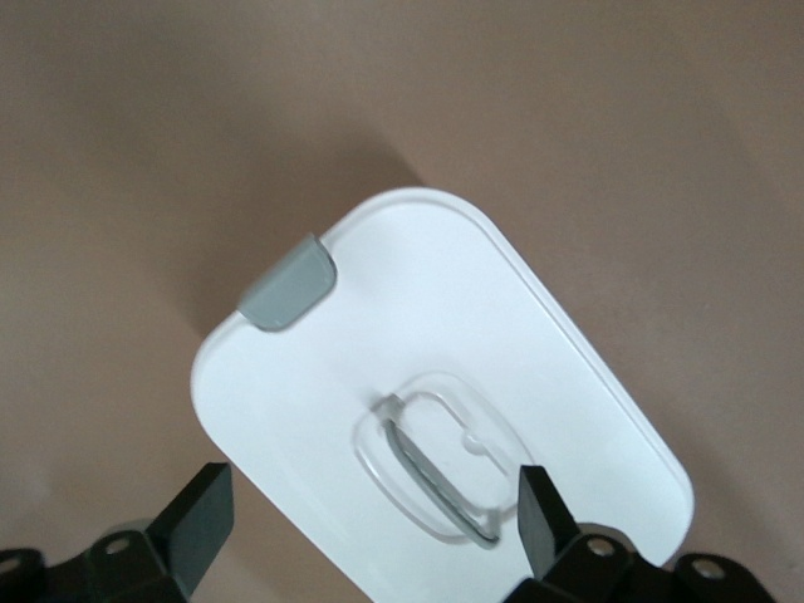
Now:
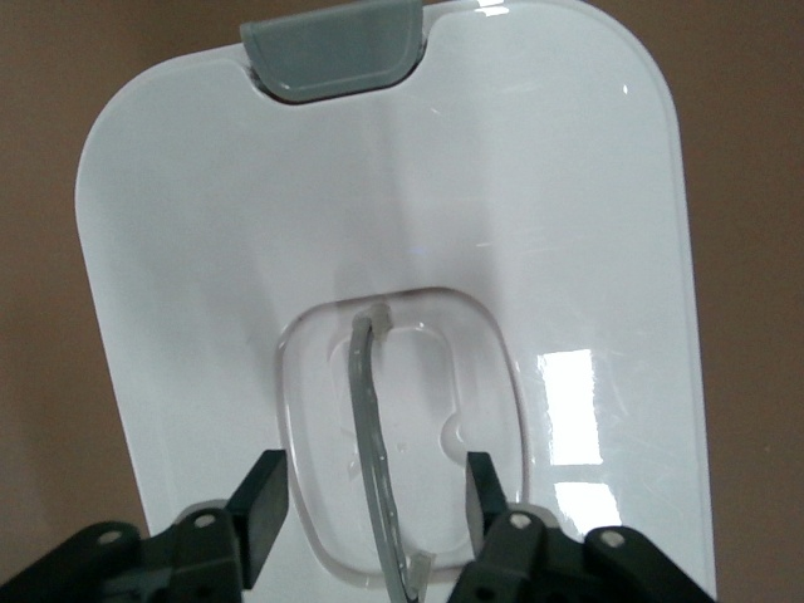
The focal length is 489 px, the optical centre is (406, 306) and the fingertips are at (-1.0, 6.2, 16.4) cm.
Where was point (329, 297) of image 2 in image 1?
[363, 409]
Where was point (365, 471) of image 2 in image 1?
[426, 492]
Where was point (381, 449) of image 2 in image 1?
[431, 476]
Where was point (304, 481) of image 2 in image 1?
[404, 502]
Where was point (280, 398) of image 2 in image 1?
[367, 468]
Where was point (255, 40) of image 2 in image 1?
[249, 311]
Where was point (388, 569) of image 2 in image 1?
[468, 532]
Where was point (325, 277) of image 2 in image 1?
[354, 401]
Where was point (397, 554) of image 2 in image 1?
[470, 523]
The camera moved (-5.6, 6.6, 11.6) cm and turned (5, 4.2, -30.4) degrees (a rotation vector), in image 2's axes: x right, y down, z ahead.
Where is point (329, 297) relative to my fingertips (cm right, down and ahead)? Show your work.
In image 1: (363, 409)
Lens distortion: small
Without the rotation = (363, 409) rotated by (-5, -4.2, 30.4) degrees = (268, 407)
Parallax in y = 407 − 297 = 110 px
Pixels from centre = 407 − 306 = 101 px
Depth = (focal length × move down − pixels from centre × move ahead) / parallax = (489 × 6.6 − 101 × 11.6) / 110 = (3227.4 − 1171.6) / 110 = 2055.8 / 110 = 18.7 cm
Right of the camera = (x − centre x) × depth / focal length = (329 − 406) × 18.7 / 489 = -2.9 cm
Down from the camera = (y − centre y) × depth / focal length = (297 − 306) × 18.7 / 489 = -0.3 cm
Offset = (right, down, depth) − fingertips = (-2.9, -0.3, 18.7) − (-1.0, 6.2, 16.4) = (-1.9, -6.5, 2.3) cm
Between the fingers? no
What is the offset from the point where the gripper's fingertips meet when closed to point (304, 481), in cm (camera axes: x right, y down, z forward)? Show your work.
In image 1: (404, 502)
Lens distortion: small
Without the rotation = (404, 502) rotated by (-5, -4.2, 30.4) degrees = (254, 515)
Parallax in x = 254 − 304 = -50 px
Pixels from centre = 254 − 406 = -152 px
Depth = (focal length × move right − pixels from centre × move ahead) / parallax = (489 × (-5.6) − (-152) × 11.6) / (-50) = (-2738.4 − (-1763.2)) / (-50) = -975.2 / (-50) = 19.5 cm
Right of the camera = (x − centre x) × depth / focal length = (304 − 406) × 19.5 / 489 = -4.1 cm
Down from the camera = (y − centre y) × depth / focal length = (481 − 306) × 19.5 / 489 = 7.0 cm
Offset = (right, down, depth) − fingertips = (-4.1, 7.0, 19.5) − (-1.0, 6.2, 16.4) = (-3.1, 0.8, 3.1) cm
Between the fingers? no
